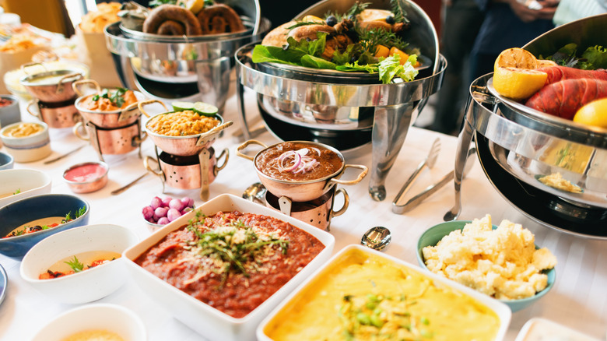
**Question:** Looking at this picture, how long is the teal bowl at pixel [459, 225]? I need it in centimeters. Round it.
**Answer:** 17 centimeters

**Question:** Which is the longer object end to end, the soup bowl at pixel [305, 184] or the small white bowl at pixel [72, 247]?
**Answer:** The soup bowl

